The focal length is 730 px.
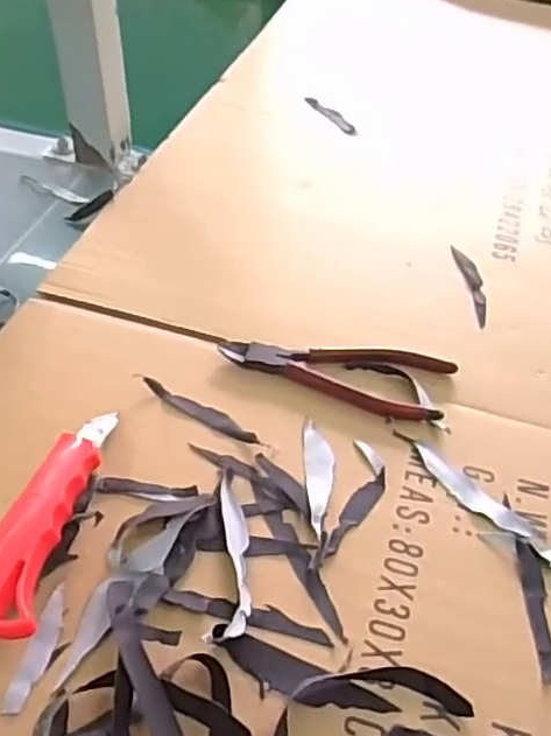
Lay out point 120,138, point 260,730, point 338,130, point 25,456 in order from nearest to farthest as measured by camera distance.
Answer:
point 260,730
point 25,456
point 120,138
point 338,130

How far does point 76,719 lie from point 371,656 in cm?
14.5

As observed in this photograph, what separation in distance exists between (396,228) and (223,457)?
0.969 feet

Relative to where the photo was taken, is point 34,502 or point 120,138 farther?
point 120,138

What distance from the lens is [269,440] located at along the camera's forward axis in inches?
17.99

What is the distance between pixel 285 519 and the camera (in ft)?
1.366

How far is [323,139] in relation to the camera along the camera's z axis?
2.445 ft

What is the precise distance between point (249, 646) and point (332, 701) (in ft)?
0.159

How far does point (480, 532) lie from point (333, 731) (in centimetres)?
14.5

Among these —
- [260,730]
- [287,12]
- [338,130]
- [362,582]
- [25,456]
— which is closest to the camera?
[260,730]

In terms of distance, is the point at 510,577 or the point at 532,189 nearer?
the point at 510,577

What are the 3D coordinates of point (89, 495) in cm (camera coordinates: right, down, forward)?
(-10.6, 7.3, 41.7)

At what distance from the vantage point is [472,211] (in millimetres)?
659

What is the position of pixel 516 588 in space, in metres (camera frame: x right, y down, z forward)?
(0.133, 0.122, 0.392)

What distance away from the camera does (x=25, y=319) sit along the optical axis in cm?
53.0

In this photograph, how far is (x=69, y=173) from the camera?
2.265 feet

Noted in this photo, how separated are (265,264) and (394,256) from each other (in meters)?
0.110

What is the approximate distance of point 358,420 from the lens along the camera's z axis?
1.552 feet

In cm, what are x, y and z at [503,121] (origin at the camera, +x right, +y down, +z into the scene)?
(26.5, -28.4, 85.0)

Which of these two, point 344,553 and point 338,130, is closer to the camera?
point 344,553

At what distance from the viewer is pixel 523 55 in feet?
3.080

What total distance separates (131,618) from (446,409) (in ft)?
0.804

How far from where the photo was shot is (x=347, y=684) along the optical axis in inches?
13.78
